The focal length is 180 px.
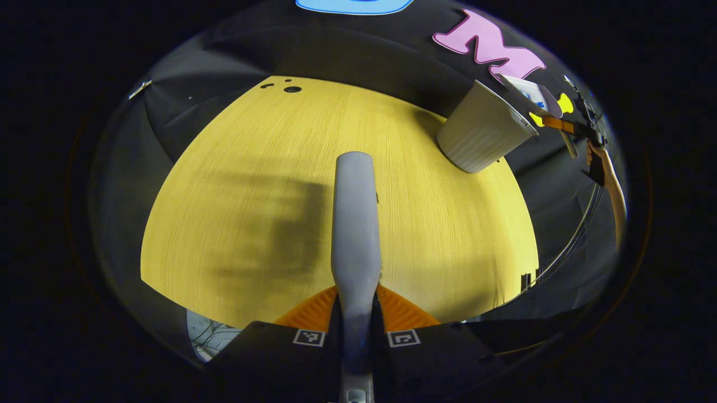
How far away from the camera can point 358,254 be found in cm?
11.7

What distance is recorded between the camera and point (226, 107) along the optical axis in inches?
12.29

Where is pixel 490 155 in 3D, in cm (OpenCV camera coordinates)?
(33.0, -13.8, 33.9)

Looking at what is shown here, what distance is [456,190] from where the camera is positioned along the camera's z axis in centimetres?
36.8

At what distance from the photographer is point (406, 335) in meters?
0.064

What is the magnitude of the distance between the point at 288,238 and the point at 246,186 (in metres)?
0.120

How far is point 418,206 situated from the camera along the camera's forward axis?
314mm

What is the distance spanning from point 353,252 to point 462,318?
30.4 cm

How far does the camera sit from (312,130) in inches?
13.20

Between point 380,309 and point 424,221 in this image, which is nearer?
point 380,309

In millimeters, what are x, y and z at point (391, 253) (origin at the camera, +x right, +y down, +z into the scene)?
(52, 83, 259)

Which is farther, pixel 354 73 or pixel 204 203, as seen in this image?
pixel 354 73

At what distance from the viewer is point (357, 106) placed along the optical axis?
42.4 centimetres

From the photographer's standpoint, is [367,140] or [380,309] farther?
[367,140]

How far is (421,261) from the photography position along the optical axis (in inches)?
10.40

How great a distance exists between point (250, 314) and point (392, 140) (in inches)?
18.04

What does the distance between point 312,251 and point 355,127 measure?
0.312 m

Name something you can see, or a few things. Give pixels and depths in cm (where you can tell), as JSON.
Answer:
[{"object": "dustpan", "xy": [532, 95]}, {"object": "yellow table", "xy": [235, 212], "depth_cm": 22.0}, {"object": "broom", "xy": [354, 223], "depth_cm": 12.8}, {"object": "white bin", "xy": [482, 137], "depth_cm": 31.2}]
